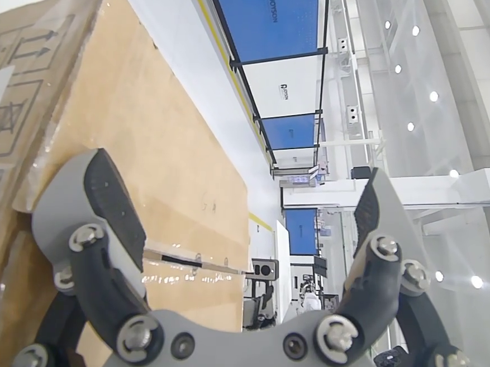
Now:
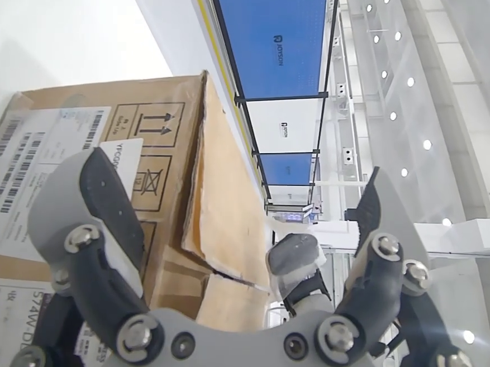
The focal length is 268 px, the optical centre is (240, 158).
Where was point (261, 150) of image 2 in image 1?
[262, 115]
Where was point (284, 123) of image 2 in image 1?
[283, 85]
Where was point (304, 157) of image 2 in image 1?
[307, 119]
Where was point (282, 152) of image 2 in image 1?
[284, 115]
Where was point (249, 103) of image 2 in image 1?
[245, 67]
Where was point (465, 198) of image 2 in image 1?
[473, 148]
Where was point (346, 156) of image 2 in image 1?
[351, 114]
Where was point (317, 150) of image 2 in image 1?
[320, 110]
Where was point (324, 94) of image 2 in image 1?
[323, 50]
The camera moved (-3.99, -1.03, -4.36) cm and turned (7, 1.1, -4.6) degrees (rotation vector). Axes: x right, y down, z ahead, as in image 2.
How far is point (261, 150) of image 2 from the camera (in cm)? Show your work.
Same point in image 1: (262, 115)
Lens distortion: small
Without the rotation = (262, 115) rotated by (-7, -1.1, 4.6) degrees = (259, 150)
Shift in x = 259 - 261 = -2 px, too small to triangulate
Depth by eye: about 433.0 cm
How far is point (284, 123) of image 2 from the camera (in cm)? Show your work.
Same point in image 1: (283, 85)
Lens distortion: small
Without the rotation = (283, 85) rotated by (-7, -1.1, 4.6) degrees = (281, 123)
Shift in x = 281 - 284 = -3 px, too small to triangulate
Depth by eye: about 372.8 cm
